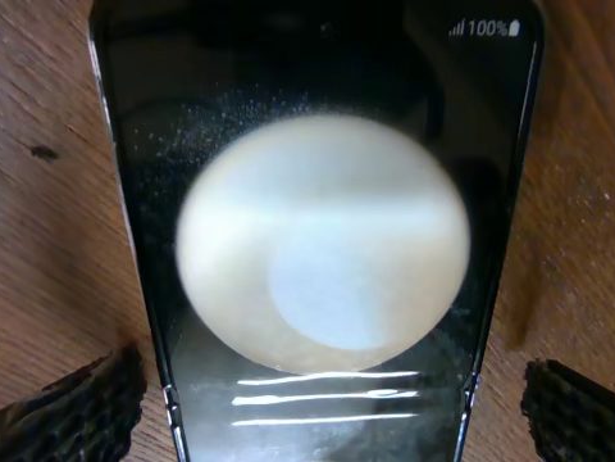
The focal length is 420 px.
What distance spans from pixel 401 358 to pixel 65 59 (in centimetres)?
9.3

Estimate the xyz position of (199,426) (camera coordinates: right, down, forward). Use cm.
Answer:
(-2.7, 4.9, 10.7)

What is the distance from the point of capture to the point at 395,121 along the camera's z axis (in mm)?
77

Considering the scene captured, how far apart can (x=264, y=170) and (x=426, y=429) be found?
8.1cm

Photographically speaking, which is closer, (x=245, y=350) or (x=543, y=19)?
(x=543, y=19)

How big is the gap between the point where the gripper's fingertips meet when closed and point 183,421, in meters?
0.042

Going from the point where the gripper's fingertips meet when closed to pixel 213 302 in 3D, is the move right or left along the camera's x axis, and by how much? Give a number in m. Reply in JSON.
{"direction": "left", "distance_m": 0.027}

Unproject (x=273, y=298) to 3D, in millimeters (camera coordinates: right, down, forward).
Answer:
(-7, 14, 87)

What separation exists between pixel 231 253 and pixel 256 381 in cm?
3.6

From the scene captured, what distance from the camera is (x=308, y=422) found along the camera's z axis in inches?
4.17

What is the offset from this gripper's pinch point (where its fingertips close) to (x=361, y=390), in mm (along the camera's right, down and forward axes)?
(6, 6, 8)

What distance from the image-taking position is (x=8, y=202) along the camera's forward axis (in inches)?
3.50

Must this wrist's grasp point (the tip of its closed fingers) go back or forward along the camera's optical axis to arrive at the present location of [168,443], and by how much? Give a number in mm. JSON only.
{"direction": "forward", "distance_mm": 22}

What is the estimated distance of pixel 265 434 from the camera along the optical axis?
108mm

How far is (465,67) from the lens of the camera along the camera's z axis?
74 millimetres

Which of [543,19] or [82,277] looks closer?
[543,19]

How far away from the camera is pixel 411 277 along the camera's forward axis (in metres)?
0.085

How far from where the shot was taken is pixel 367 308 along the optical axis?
8.8cm

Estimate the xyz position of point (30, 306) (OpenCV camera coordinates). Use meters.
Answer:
(-0.062, 0.017, 0.099)

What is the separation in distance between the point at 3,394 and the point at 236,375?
0.059 m

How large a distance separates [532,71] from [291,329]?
7.1cm

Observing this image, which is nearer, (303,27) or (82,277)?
(303,27)

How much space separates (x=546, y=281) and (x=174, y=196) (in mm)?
88

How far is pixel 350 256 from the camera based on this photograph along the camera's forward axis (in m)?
0.083

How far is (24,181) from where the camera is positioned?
0.087 m
